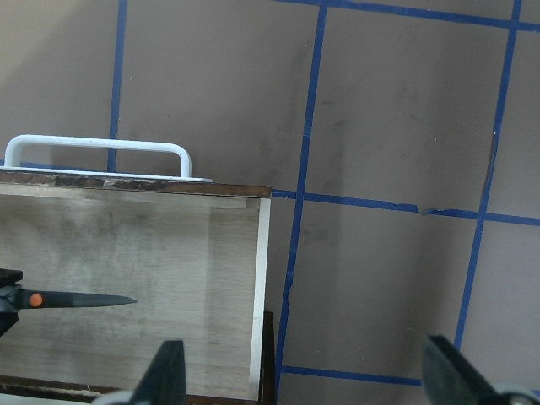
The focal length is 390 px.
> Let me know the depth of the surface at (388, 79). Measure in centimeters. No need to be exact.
Relative to the camera, the surface at (388, 79) sits at a depth of 48 centimeters.
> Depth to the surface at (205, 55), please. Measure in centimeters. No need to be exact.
The surface at (205, 55) has a depth from the camera of 48 centimeters.
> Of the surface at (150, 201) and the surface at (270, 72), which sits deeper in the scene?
Between the surface at (150, 201) and the surface at (270, 72), the greater distance from the camera belongs to the surface at (270, 72).
